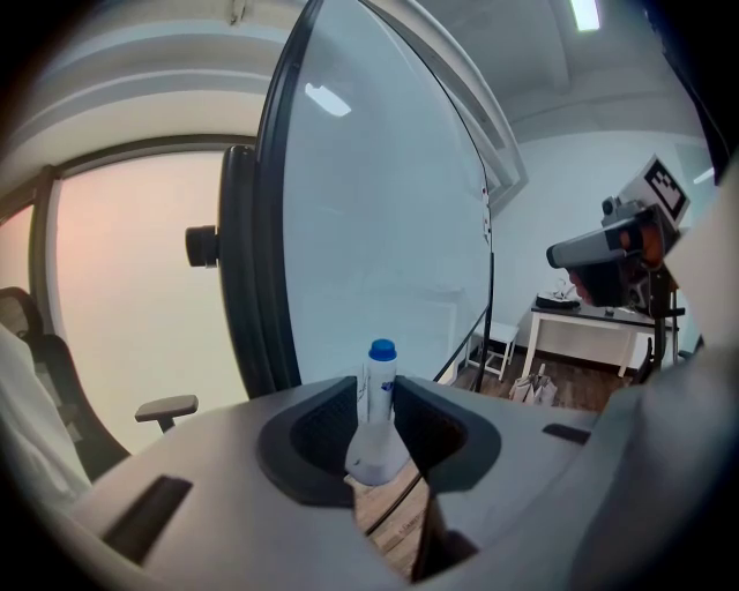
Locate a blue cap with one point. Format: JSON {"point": [382, 349]}
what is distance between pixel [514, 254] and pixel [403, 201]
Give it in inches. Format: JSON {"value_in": 84.5}
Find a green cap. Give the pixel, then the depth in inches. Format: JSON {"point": null, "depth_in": null}
